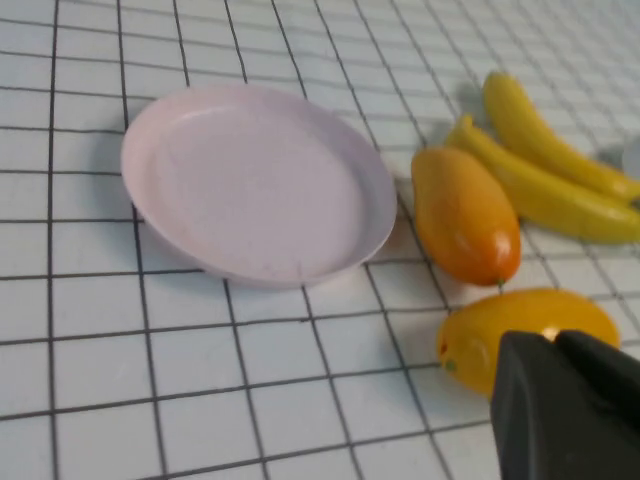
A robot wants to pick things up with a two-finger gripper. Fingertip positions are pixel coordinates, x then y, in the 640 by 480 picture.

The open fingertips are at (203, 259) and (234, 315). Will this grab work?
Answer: No

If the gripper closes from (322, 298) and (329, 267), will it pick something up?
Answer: No

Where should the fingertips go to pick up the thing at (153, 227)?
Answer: [[173, 83], [216, 131]]

